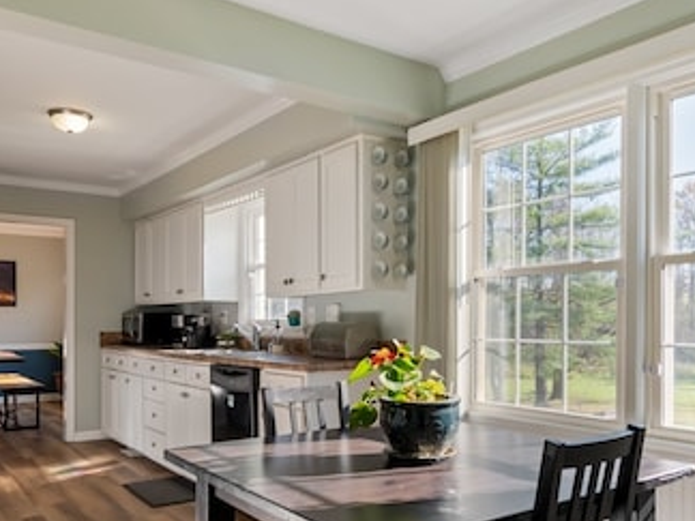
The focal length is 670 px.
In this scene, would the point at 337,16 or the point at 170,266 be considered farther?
the point at 170,266

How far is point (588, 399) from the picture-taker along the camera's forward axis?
276cm

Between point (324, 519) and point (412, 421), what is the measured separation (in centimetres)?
58

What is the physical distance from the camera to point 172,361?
197 inches

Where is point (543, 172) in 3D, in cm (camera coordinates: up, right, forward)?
(40, 91, 309)

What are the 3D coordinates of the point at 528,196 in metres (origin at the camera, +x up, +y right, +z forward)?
(0.29, 0.86, 3.15)

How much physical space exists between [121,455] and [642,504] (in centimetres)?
497

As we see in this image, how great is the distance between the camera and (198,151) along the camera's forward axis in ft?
17.9

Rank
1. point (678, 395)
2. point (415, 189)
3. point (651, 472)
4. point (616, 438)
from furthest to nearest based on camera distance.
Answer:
point (415, 189), point (678, 395), point (651, 472), point (616, 438)

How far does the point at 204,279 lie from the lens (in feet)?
18.5

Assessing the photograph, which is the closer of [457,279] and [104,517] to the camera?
[457,279]

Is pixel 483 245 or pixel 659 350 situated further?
pixel 483 245

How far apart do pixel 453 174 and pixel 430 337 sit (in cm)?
83

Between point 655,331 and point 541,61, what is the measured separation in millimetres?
1308

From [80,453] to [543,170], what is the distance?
475 centimetres

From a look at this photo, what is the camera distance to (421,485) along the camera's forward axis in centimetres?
166

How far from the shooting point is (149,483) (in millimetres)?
4762

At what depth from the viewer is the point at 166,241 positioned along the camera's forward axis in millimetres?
6318

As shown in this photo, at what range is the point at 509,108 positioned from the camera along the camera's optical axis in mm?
3084

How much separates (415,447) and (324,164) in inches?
92.7

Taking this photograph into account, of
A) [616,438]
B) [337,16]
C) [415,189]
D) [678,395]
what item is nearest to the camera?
[616,438]

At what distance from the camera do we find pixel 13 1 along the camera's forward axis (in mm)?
2416

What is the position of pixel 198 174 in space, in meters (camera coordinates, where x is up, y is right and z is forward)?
(0.67, -1.18, 5.49)
